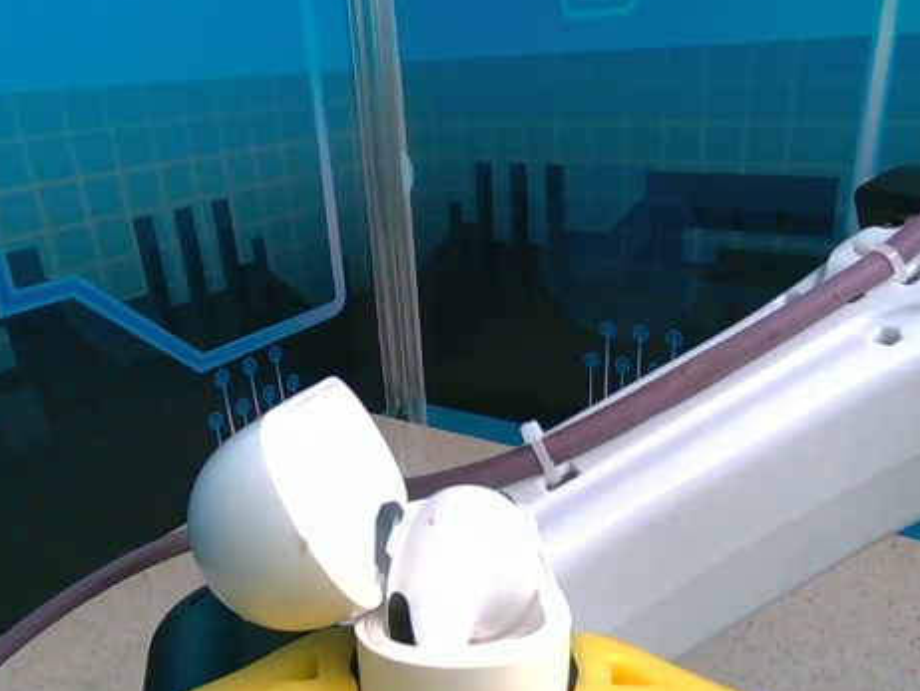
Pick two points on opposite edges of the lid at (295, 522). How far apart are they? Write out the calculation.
Physical size ≈ 2.6 cm
Edge pixels: (202, 573), (396, 468)
Size in the image = √((396 − 202)² + (573 − 468)²) = 221 px
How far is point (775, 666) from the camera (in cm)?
54.2
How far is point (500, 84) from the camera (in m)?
0.798
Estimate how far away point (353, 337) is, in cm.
93.2
